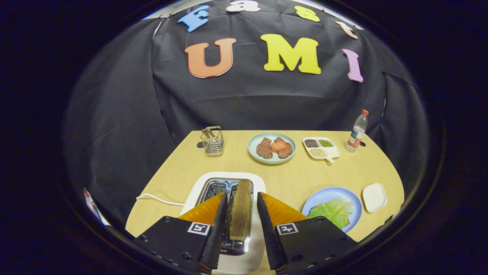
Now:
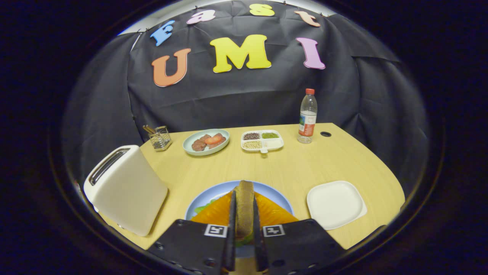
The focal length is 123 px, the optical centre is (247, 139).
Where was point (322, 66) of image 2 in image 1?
[361, 79]
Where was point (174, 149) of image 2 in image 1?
[232, 154]
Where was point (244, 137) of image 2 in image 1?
[307, 144]
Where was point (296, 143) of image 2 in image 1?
[346, 152]
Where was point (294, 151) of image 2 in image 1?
[347, 159]
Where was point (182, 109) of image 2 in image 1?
[226, 106]
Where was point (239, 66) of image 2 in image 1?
[291, 68]
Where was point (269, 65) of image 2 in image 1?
[319, 71]
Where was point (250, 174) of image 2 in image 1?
[326, 182]
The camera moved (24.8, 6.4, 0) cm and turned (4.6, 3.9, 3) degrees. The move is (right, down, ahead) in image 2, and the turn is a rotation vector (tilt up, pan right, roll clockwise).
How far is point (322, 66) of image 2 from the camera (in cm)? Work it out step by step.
Match in image 1: (361, 79)
Lens distortion: too large to triangulate
Estimated depth ≈ 57.9 cm
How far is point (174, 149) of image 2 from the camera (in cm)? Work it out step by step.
Match in image 1: (232, 154)
Lens distortion: too large to triangulate
Estimated depth ≈ 49.5 cm
